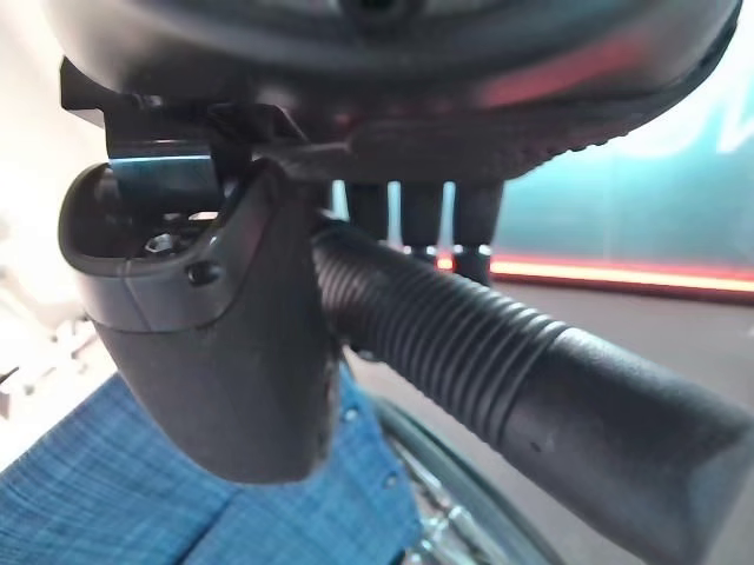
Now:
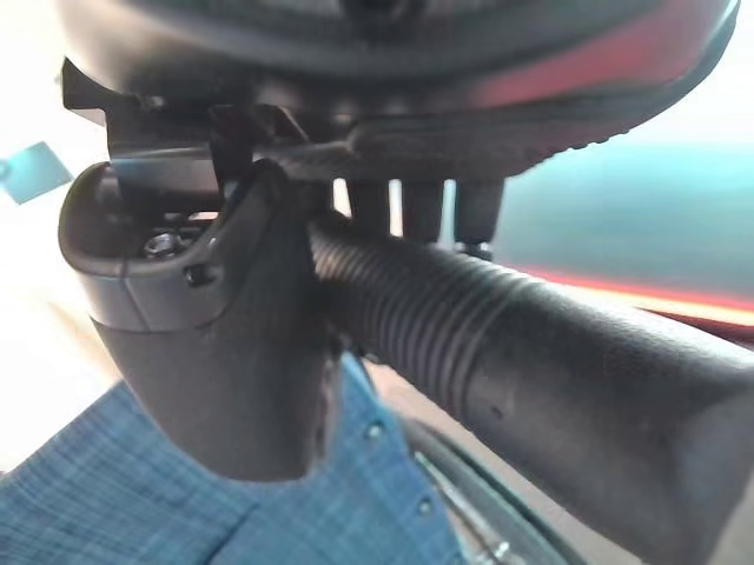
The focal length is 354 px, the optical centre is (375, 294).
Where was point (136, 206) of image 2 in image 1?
on the gripper
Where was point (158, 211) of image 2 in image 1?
on the gripper
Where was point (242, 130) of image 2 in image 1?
on the gripper
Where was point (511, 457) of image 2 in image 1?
on the gripper
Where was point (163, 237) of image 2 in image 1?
on the gripper
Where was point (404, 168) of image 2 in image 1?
on the gripper
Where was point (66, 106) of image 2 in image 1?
on the gripper
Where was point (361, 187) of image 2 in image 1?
on the gripper
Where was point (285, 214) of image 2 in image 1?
on the gripper
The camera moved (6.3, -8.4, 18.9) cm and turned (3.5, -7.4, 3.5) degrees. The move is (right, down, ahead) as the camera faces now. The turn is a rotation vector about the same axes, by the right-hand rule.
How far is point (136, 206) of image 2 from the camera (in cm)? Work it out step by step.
In image 1: it moves with the camera, so can't triangulate
Depth ≈ 6.3 cm
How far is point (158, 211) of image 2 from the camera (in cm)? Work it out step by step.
In image 1: it moves with the camera, so can't triangulate
Depth ≈ 6.3 cm
